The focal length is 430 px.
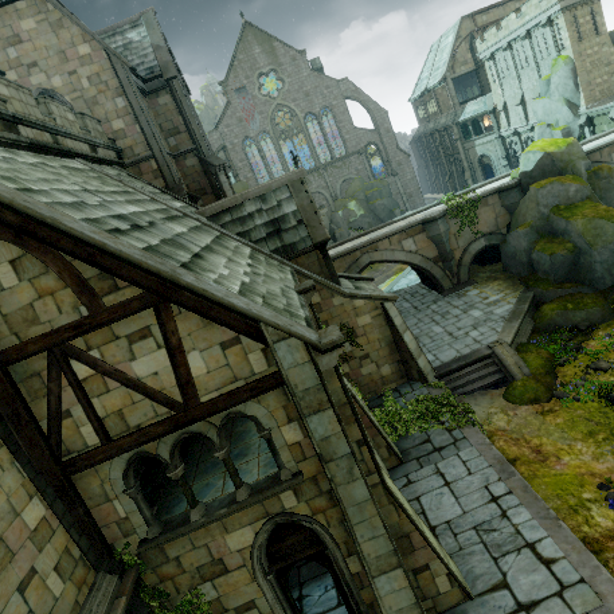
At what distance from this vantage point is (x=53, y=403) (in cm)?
831

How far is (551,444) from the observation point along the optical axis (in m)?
14.5

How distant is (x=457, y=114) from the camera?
50.9m

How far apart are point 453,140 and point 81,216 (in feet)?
178

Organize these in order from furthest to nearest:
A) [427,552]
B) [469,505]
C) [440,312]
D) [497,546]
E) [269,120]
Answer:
[269,120]
[440,312]
[469,505]
[497,546]
[427,552]

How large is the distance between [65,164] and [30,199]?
23.5 feet

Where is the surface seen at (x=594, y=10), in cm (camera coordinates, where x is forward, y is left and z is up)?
(3343, -2435, 2515)

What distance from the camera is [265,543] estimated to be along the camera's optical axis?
966 centimetres

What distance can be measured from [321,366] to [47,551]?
5.64 meters

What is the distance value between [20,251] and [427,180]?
2576 inches

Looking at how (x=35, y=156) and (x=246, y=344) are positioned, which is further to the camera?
(x=35, y=156)

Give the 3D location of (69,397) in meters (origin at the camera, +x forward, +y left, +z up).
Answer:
(8.32, 4.42, -1.62)

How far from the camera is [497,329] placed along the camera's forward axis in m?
20.4

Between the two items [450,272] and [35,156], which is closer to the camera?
[35,156]

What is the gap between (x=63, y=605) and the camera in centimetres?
783

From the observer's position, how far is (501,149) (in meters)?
49.0

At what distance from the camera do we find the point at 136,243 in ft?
29.4

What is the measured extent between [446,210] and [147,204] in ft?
59.3

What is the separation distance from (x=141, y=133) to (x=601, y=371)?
22.7 metres

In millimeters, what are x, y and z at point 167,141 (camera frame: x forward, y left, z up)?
(23374, 7824, 9341)

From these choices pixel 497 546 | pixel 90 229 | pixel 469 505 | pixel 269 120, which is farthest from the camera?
pixel 269 120

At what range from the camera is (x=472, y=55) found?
49.7m

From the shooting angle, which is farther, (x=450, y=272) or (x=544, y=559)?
(x=450, y=272)
